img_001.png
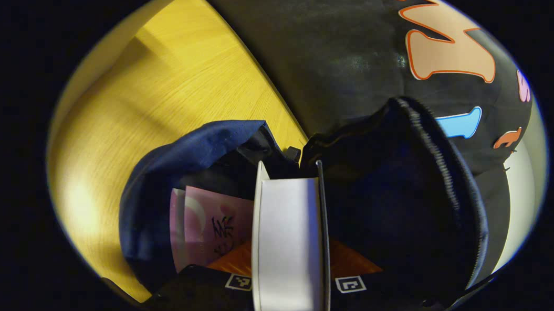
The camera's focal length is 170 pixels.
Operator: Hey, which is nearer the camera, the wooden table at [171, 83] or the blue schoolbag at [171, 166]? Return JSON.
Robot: {"estimate": "blue schoolbag"}
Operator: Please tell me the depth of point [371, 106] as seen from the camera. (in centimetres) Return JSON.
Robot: {"estimate_cm": 33.1}
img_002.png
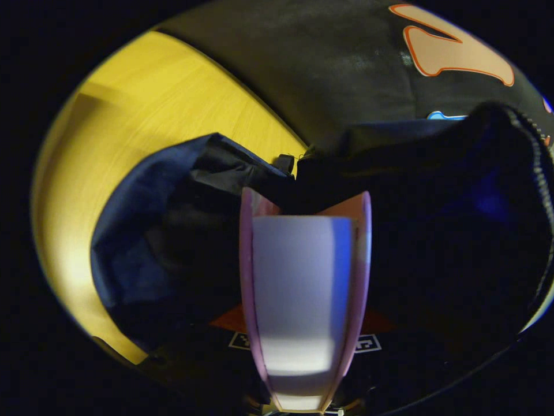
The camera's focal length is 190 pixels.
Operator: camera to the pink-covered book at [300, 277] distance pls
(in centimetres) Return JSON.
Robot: {"estimate_cm": 5.0}
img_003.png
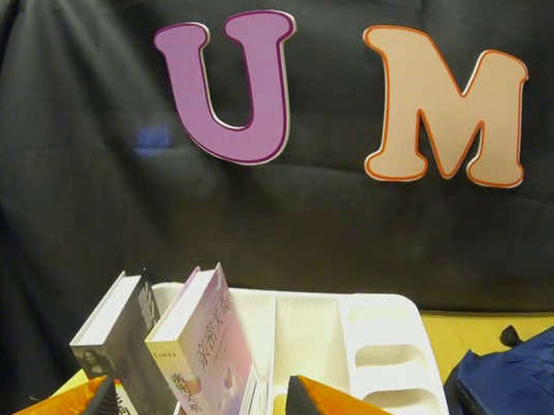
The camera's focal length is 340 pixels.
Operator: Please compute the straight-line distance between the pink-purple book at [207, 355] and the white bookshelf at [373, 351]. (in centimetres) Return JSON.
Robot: {"estimate_cm": 17.5}
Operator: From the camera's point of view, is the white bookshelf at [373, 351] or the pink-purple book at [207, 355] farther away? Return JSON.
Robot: {"estimate": "white bookshelf"}
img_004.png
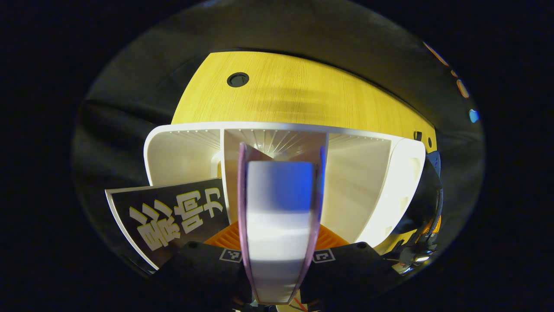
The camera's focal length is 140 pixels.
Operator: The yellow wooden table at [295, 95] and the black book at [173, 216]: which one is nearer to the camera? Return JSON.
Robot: {"estimate": "black book"}
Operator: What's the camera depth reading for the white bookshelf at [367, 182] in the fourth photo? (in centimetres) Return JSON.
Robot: {"estimate_cm": 14.1}
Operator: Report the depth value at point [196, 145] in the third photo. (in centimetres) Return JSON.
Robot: {"estimate_cm": 54.8}
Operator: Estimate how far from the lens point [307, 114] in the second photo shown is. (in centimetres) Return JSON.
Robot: {"estimate_cm": 33.6}
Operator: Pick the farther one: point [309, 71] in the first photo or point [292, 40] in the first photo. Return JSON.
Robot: {"estimate": "point [309, 71] in the first photo"}
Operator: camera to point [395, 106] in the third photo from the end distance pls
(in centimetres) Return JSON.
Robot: {"estimate_cm": 24.1}
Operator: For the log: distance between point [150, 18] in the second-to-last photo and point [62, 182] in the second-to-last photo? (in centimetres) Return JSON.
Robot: {"estimate_cm": 37.8}
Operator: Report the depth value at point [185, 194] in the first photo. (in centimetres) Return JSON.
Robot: {"estimate_cm": 12.2}
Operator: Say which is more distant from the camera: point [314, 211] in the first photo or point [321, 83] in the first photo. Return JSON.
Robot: {"estimate": "point [321, 83] in the first photo"}
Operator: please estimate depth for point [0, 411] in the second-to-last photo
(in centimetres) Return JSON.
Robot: {"estimate_cm": 42.3}
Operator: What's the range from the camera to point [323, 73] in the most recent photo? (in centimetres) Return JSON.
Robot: {"estimate_cm": 29.2}
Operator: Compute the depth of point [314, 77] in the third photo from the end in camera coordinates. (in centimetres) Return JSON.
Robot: {"estimate_cm": 24.4}
